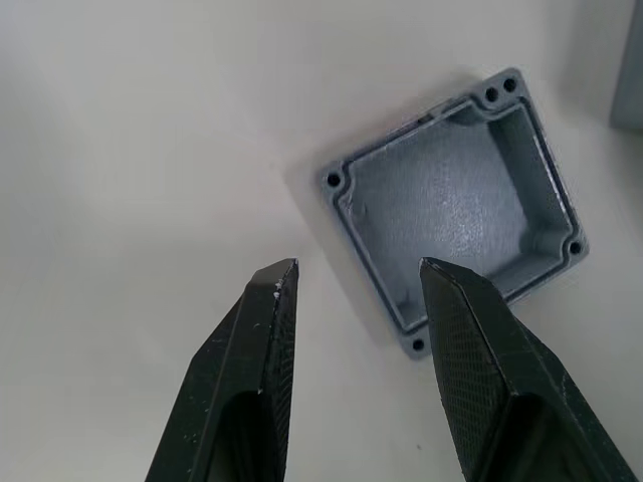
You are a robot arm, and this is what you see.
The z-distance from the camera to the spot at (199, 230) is 5.0 inches.
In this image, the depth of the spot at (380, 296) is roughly 5.1 inches.
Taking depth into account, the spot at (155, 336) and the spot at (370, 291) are 2.8 inches apart.
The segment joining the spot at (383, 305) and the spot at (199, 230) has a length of 2.5 inches.
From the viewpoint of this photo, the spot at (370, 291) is 5.3 inches away.
